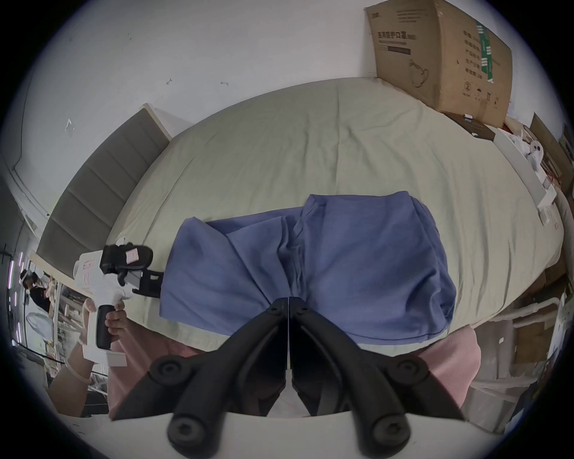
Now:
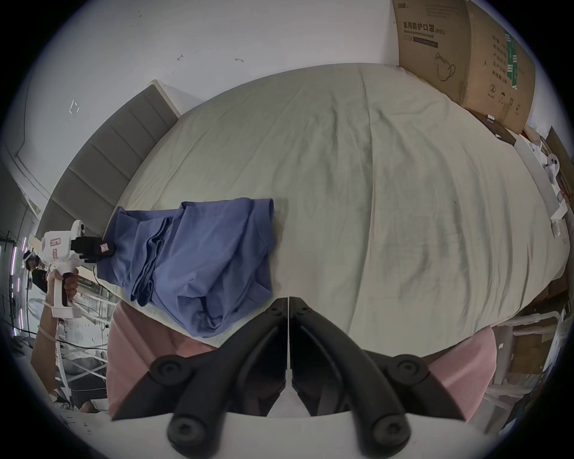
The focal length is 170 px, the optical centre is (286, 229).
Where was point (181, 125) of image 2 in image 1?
[172, 148]
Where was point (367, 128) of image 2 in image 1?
[335, 147]
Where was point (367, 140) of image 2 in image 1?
[334, 159]
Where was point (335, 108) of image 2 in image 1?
[308, 130]
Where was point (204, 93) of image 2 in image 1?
[193, 116]
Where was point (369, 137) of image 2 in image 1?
[336, 156]
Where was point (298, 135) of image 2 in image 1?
[273, 160]
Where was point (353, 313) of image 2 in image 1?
hidden
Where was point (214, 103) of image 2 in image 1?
[202, 126]
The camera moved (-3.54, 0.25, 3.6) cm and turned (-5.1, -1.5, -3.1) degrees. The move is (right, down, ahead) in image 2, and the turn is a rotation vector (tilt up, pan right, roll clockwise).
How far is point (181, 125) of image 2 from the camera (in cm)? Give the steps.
Same point in image 1: (172, 148)
Lens distortion: too large to triangulate
Depth by eye ~ 68.9 cm
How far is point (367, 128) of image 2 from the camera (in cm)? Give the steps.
Same point in image 1: (335, 147)
Lens distortion: too large to triangulate
Depth by eye ~ 26.7 cm
